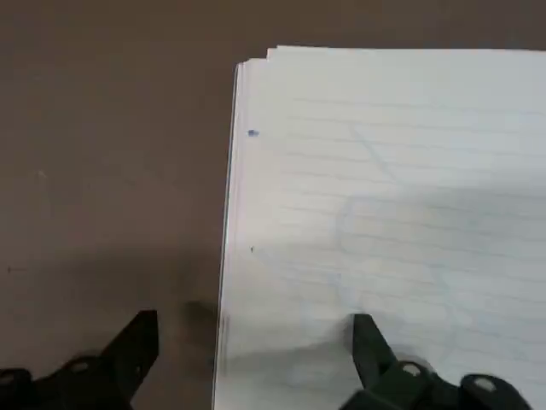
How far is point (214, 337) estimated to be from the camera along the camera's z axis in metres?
0.155

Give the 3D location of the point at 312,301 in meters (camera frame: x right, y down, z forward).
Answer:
(0.017, 0.041, 0.147)

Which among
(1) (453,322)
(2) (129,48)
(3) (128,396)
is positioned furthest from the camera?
(2) (129,48)

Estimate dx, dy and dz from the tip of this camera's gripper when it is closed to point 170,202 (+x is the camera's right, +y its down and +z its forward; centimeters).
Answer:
(-4.2, -5.4, 0.3)

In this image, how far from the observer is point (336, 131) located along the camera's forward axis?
0.477 feet

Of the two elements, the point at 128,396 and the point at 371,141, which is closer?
the point at 128,396

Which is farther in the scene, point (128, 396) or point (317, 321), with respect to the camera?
point (317, 321)

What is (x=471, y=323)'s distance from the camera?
13.7 cm

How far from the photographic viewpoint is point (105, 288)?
0.164 metres

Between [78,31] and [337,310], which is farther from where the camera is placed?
[78,31]

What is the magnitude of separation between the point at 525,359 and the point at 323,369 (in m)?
0.082

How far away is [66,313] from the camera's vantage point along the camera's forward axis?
16.7 centimetres

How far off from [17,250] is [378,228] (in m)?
0.182

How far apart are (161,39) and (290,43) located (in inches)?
2.49

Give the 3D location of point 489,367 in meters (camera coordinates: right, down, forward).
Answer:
(0.089, 0.065, 0.136)

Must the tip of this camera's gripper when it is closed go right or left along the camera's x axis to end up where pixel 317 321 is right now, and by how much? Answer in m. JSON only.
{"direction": "right", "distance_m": 0.027}

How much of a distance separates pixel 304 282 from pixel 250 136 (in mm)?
70

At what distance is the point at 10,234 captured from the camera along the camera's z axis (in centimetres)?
17.2

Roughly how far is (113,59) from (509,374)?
22.8 cm

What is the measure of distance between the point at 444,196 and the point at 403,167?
0.82 inches

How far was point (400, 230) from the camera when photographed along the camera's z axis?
14.1cm

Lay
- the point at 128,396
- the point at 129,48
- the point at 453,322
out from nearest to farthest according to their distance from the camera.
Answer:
the point at 128,396 → the point at 453,322 → the point at 129,48

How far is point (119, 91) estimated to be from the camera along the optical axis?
163 millimetres

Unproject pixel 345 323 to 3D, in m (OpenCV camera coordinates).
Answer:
(0.031, 0.050, 0.145)

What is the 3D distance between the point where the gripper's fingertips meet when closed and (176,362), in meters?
0.045

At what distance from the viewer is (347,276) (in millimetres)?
145

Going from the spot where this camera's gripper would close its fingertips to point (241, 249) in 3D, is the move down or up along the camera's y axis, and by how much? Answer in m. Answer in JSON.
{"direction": "up", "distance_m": 0.032}
